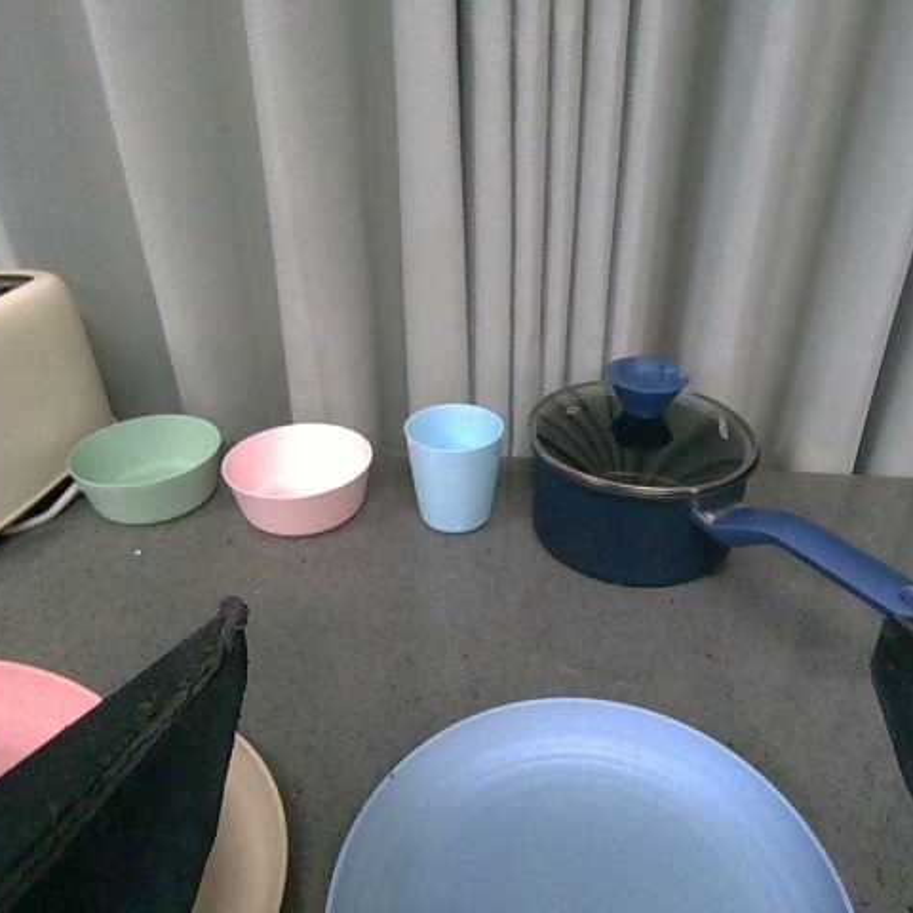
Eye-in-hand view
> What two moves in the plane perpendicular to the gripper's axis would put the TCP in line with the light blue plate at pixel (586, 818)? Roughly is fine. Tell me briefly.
Shift 4 cm right and 27 cm down.
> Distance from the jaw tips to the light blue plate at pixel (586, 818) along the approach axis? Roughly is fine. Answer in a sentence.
The remaining forward travel before the fingers are even with the light blue plate at pixel (586, 818) is 16 cm.
